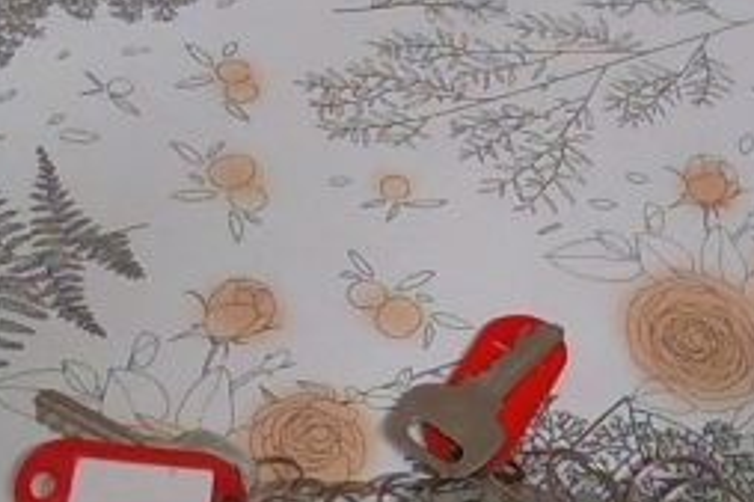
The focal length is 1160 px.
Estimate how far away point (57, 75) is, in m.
0.313
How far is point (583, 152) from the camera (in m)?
0.326
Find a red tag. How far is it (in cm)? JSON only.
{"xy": [494, 340], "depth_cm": 28.5}
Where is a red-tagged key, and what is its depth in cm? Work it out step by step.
Pixel: (78, 485)
Opposite edges: (15, 484), (243, 501)
Apparent span = √((243 − 15)² + (501 − 484)²) = 229 px
Actual span ≈ 4.9 cm
Depth = focal length × actual span ÷ apparent span = 1160 × 4.9 ÷ 229 = 24.8 cm
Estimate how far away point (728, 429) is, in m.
0.284
